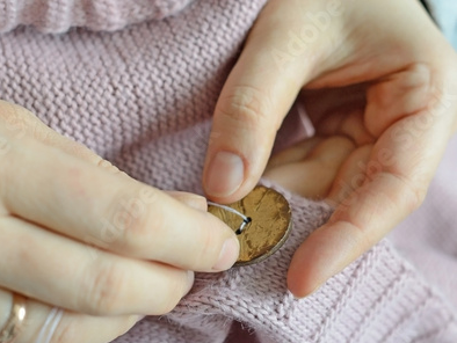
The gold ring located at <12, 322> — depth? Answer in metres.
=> 0.275
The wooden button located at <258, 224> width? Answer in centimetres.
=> 2.8
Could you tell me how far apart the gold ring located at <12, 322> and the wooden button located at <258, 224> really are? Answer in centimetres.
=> 9.6
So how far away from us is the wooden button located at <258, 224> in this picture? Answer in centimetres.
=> 32.4
